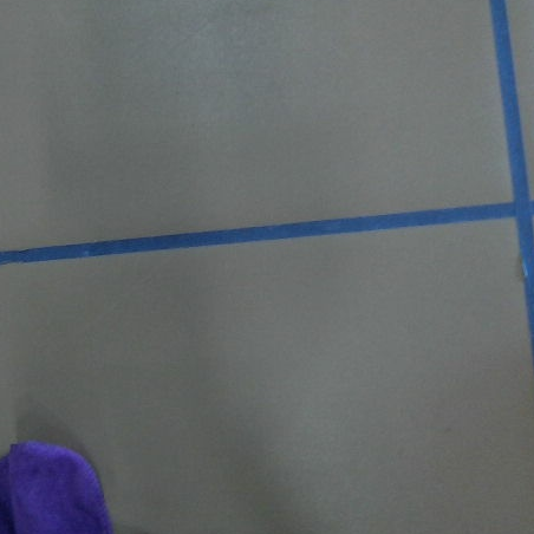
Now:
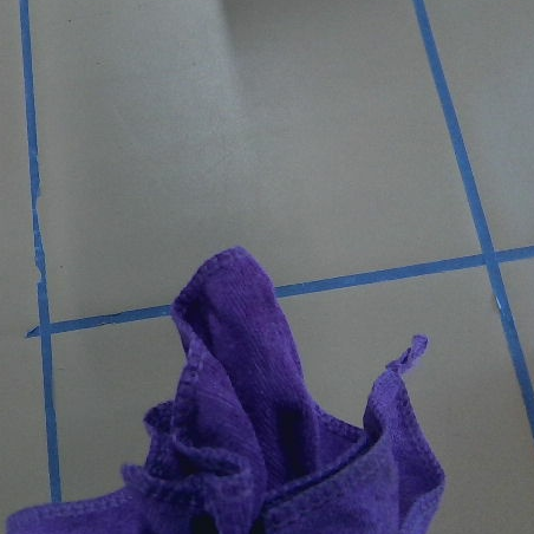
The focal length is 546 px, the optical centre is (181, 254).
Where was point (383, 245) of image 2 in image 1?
[383, 181]
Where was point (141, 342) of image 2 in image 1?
[54, 289]
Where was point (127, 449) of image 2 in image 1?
[30, 422]
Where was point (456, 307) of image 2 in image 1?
[467, 271]
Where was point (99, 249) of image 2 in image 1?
[5, 162]
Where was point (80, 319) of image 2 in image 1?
out of view
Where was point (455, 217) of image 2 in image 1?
[484, 150]
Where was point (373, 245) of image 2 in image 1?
[370, 180]
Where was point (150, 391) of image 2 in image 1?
[63, 353]
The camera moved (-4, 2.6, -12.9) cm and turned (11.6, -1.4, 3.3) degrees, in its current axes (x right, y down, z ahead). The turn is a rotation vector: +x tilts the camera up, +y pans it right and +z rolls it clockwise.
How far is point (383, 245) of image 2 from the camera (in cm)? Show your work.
Same point in image 1: (383, 181)
Lens distortion: small
Corrected for the turn = (383, 181) rotated by (-11.6, 1.4, -3.3) degrees = (395, 280)
Parallax in y = 280 - 245 = 35 px
Pixels from centre = 280 - 254 = 26 px
Depth = (focal length * move down - pixels from centre * move ahead) / parallax = (546 * 2.6 - 26 * (-12.9)) / 35 = (1419.6 - (-335.4)) / 35 = 1755 / 35 = 50.1 cm
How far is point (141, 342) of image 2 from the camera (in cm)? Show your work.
Same point in image 1: (54, 289)
Lens distortion: small
Corrected for the turn = (54, 289) rotated by (-11.6, 1.4, -3.3) degrees = (69, 410)
Parallax in x = 69 - 141 = -72 px
Pixels from centre = 69 - 181 = -112 px
Depth = (focal length * move right - pixels from centre * move ahead) / parallax = (546 * (-4) - (-112) * (-12.9)) / (-72) = (-2184 - 1444.8) / (-72) = -3628.8 / (-72) = 50.4 cm
